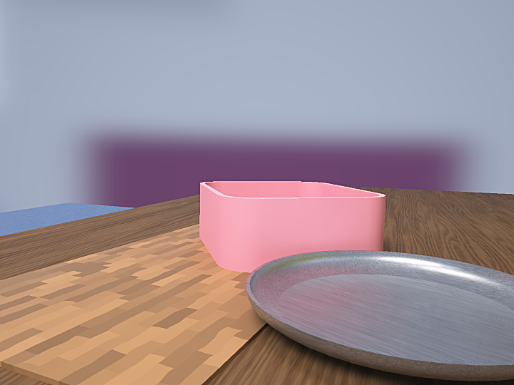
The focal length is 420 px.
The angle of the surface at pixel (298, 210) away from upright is 0°.
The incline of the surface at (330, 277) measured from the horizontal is 2°.
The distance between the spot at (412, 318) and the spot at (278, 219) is 13.7 centimeters.
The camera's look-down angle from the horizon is 6°.
